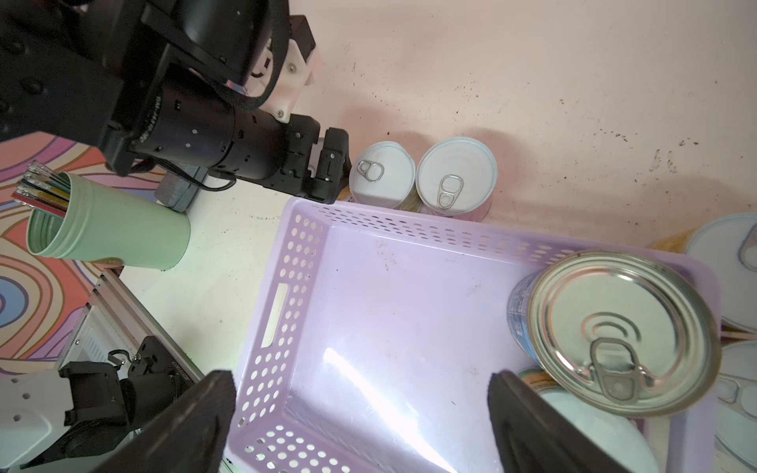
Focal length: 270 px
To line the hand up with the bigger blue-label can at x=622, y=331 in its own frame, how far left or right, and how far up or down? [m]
It's 0.150 m to the right and 0.028 m down.
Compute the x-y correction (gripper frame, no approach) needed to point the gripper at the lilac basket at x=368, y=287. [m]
The in-plane displacement from the gripper axis to the lilac basket at x=368, y=287 amounts to 0.001 m to the right and 0.112 m down.
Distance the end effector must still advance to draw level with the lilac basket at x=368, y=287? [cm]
The lilac basket at x=368, y=287 is 20.6 cm ahead.
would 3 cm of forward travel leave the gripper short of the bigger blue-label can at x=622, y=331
yes
